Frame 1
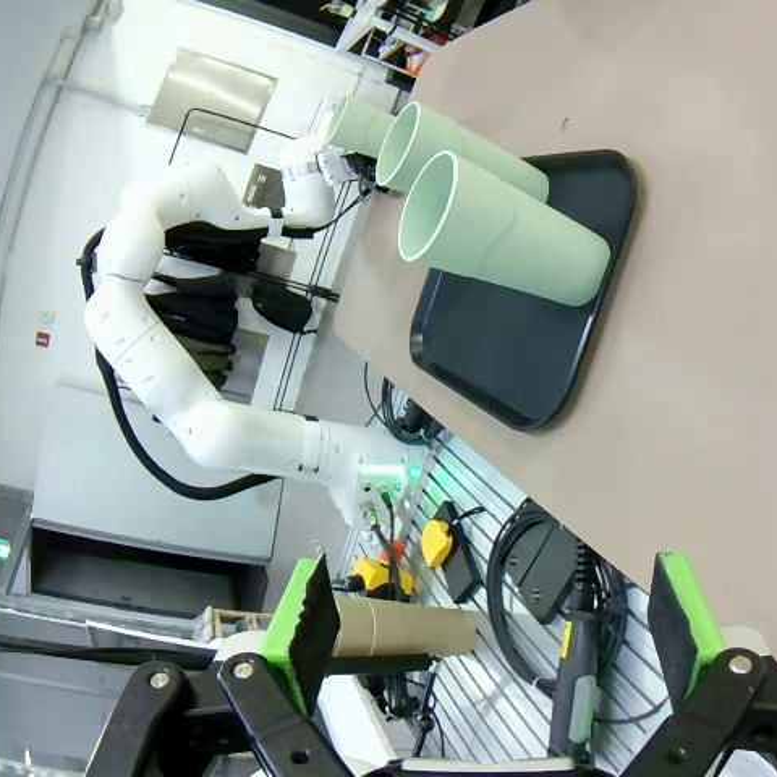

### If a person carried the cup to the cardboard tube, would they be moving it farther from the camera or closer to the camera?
Farther

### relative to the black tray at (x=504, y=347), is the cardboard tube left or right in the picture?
Left

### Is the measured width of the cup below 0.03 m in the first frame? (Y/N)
N

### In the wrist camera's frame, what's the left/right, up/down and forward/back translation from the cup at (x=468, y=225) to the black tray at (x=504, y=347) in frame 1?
0.033 m right; 0.065 m down; 0.192 m forward

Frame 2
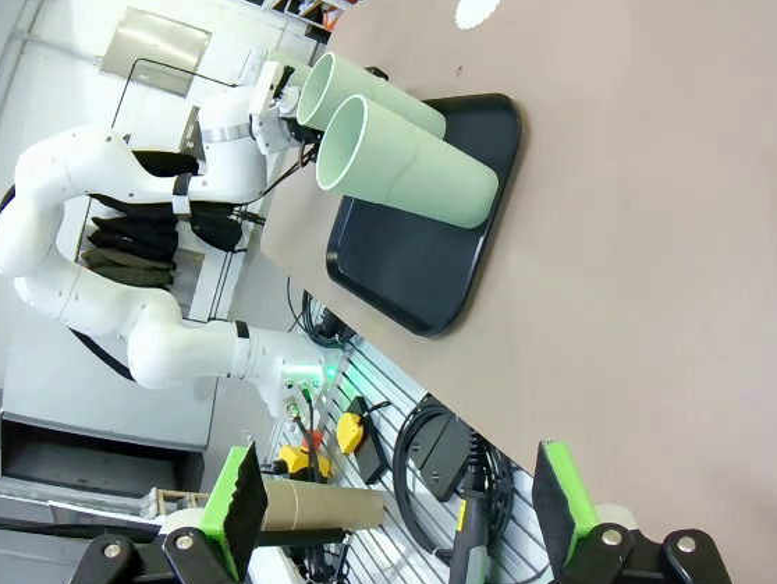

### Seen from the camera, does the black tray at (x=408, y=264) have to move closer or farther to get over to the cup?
Closer

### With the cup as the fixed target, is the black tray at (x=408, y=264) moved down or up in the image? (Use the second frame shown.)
Up

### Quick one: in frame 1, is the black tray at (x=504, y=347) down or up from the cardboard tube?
Up

